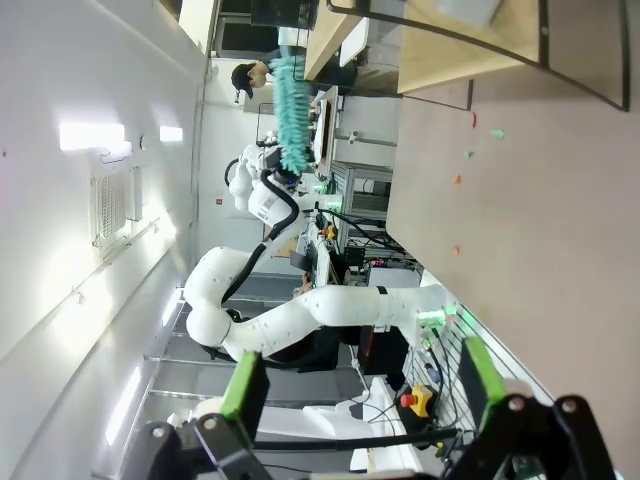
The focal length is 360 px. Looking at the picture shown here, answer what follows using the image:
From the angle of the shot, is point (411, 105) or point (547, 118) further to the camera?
point (411, 105)

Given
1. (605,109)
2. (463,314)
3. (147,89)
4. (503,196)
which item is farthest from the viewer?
(147,89)

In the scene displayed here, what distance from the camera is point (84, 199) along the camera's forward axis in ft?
7.409

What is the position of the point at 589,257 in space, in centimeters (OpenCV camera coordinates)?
(34.2, 1.0, 35.5)

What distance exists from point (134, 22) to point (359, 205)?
2594 mm

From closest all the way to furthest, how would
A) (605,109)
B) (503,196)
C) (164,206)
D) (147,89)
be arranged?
(605,109) < (503,196) < (147,89) < (164,206)

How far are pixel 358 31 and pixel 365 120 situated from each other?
2308 millimetres

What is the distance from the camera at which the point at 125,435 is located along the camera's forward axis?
2588 millimetres

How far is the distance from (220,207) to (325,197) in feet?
12.999

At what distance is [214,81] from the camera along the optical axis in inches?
208.16

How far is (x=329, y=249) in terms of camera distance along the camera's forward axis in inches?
98.91

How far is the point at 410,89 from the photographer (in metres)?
0.558

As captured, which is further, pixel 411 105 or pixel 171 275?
pixel 171 275

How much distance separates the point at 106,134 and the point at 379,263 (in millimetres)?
2346

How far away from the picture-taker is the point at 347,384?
4267 millimetres

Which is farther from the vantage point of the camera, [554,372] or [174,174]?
[174,174]

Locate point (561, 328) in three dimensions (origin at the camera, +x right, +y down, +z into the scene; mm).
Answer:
(329, 104, 392)

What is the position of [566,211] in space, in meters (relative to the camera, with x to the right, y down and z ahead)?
(0.339, -0.050, 0.399)

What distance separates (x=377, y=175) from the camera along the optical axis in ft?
7.484

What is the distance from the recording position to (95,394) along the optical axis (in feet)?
7.638

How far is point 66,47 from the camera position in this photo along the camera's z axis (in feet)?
5.487

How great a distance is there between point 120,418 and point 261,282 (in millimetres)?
3652

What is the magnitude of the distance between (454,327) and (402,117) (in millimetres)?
627
